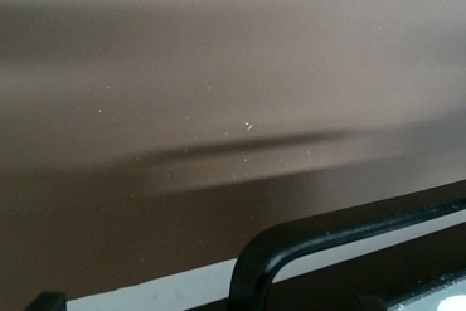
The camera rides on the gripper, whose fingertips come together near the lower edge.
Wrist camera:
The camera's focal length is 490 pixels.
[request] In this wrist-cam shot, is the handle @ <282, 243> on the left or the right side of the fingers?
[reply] right
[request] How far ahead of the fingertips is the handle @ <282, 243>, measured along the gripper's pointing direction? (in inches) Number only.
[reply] 0.4
